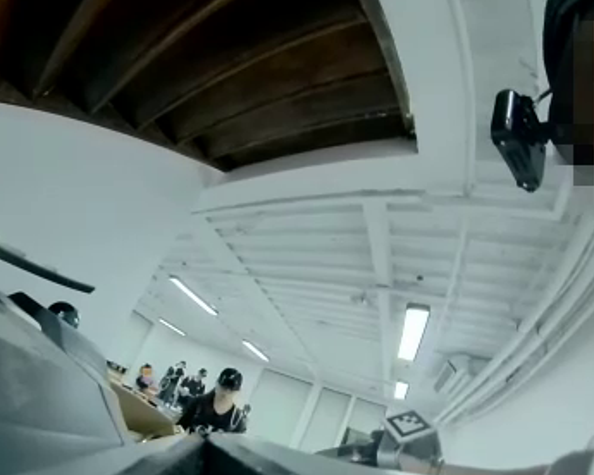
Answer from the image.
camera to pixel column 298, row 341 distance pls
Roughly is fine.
Looks like 4.2 metres.

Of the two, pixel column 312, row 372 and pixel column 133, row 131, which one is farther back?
The more distant is pixel column 312, row 372.

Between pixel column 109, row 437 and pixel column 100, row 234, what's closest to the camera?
Pixel column 109, row 437 sits closer.

